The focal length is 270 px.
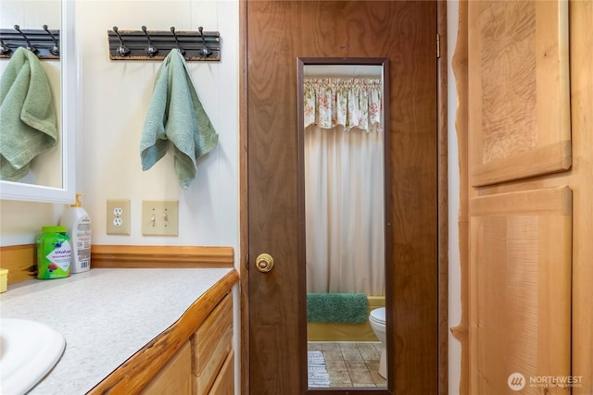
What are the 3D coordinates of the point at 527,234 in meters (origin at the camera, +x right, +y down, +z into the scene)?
(0.54, 0.09, 0.64)

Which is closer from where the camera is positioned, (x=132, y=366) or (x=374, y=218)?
(x=132, y=366)

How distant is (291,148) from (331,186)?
22 cm

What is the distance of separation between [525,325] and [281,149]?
2.91 feet

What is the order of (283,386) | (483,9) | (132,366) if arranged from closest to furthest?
(132,366) < (483,9) < (283,386)

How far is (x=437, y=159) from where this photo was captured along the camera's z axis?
107cm

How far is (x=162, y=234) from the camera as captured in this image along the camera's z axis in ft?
3.45

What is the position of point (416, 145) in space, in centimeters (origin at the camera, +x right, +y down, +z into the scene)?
(48, -21, 108)

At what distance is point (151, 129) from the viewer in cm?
90

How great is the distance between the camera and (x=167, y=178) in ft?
3.47

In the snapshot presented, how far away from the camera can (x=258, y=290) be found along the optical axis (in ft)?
3.48

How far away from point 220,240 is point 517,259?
94cm

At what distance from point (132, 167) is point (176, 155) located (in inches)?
8.7

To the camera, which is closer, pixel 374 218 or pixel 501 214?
pixel 501 214

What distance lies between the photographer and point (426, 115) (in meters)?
1.08

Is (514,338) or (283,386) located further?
(283,386)

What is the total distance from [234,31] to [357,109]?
1.88ft

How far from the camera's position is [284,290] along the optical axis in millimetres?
1058

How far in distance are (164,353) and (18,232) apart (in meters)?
0.71

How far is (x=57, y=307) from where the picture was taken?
576 millimetres

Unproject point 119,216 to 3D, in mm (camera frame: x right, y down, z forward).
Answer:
(-688, 72, 1050)

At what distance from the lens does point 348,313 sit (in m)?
1.08

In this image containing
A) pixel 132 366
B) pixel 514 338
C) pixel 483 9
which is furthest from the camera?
pixel 483 9
